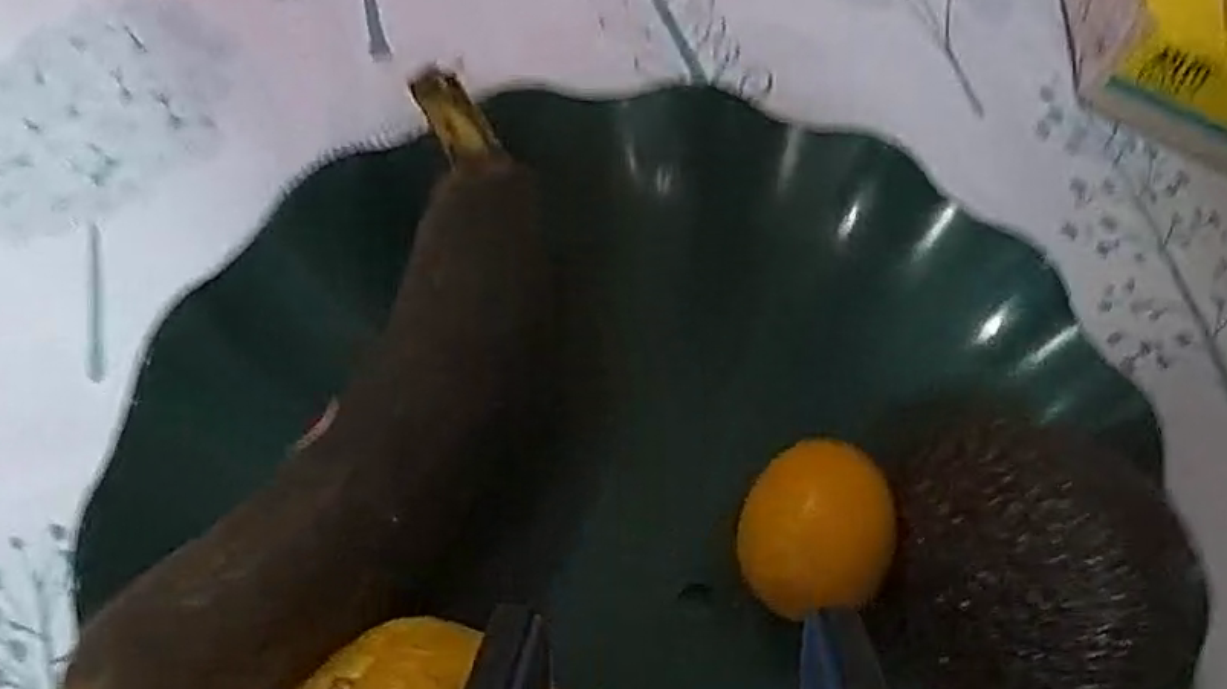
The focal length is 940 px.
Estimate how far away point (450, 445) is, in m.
0.164
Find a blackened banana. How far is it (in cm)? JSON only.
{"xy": [364, 497], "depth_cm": 15.3}
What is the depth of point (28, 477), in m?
0.172
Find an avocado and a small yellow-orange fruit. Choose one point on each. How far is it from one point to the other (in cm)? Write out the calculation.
Avocado: pixel (1036, 573), depth ≈ 15.5 cm
Small yellow-orange fruit: pixel (815, 527), depth ≈ 17.1 cm
Difference in the image plane ≈ 3.9 cm
Depth difference = 17.1 − 15.5 = 1.6 cm
Straight-line distance = √(difference in the image plane² + depth difference²) = √(3.9² + 1.6²) = 4.2 cm
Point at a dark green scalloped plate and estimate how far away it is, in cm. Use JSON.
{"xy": [792, 222], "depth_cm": 21.9}
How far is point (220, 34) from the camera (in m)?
0.226
